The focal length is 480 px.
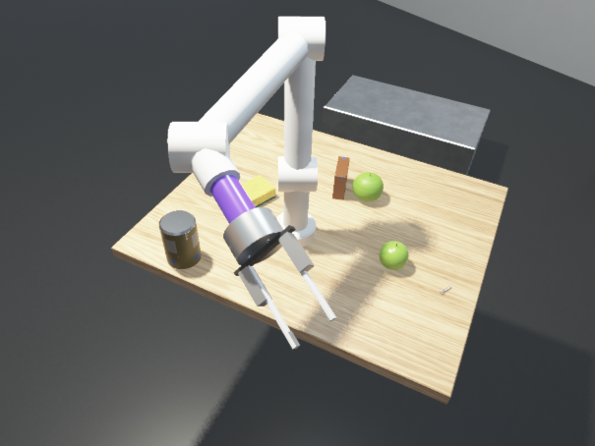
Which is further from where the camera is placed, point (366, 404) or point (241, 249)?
point (366, 404)

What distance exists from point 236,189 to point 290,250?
0.117m

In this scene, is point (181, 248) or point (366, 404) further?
point (366, 404)

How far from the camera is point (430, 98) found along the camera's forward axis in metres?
2.500

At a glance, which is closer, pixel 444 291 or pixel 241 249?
pixel 241 249

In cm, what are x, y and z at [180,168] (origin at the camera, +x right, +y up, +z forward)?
(-16.5, 7.7, 67.2)

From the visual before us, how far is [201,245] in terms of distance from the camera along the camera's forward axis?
3.511ft

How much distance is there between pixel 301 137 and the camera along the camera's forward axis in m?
0.912

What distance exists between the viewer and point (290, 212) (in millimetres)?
1025

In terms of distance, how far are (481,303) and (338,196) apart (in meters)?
1.127

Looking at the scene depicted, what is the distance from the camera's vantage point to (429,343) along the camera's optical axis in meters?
0.906

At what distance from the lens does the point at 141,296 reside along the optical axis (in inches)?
77.71

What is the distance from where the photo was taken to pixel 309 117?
898 mm

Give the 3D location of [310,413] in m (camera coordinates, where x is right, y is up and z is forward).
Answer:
(0.044, -0.653, 1.641)

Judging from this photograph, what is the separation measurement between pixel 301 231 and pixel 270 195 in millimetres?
161

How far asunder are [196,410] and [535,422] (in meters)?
1.165

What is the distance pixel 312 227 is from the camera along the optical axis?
1.072 meters
